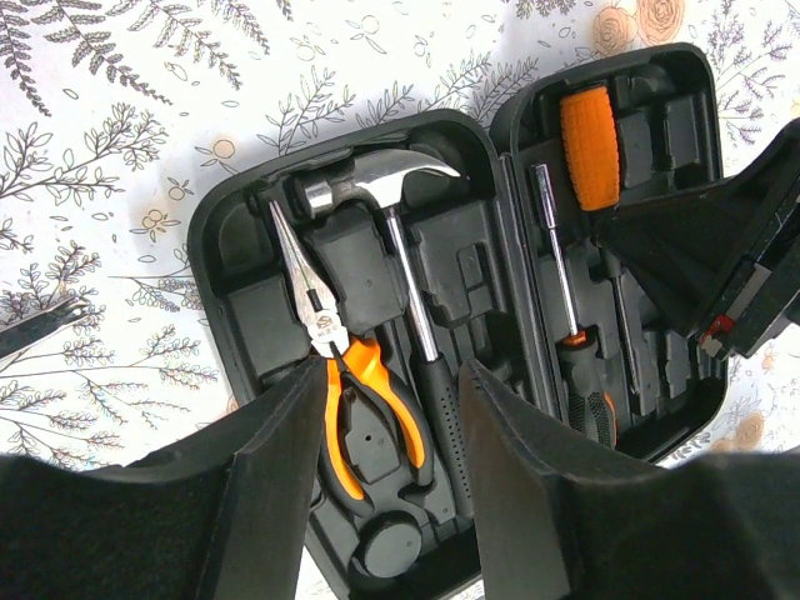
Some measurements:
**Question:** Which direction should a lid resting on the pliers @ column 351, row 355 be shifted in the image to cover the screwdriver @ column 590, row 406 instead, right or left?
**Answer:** right

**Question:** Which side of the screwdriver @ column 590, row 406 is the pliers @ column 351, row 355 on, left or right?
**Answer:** left

